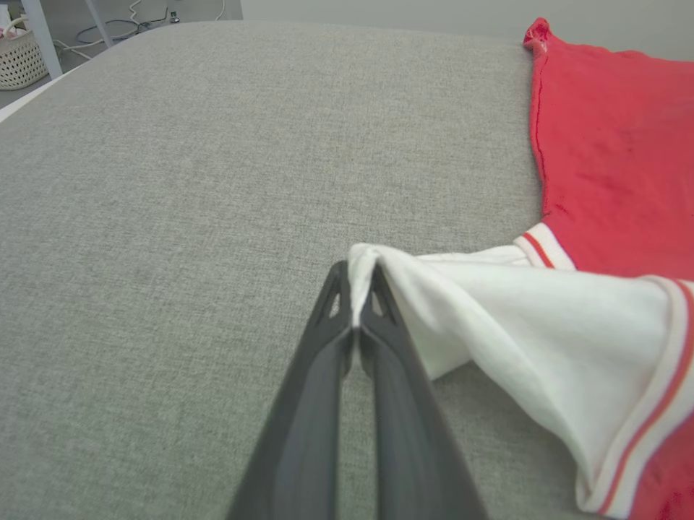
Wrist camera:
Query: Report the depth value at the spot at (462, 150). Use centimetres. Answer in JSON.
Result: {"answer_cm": 20.2}
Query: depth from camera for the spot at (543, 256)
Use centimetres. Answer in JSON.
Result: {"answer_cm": 14.8}
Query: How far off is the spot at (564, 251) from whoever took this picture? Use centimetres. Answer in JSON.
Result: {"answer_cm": 15.0}
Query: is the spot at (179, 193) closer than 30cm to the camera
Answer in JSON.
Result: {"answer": true}
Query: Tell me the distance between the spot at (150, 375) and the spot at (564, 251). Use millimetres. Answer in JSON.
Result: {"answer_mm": 174}
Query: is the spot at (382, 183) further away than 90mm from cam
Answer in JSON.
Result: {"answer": true}
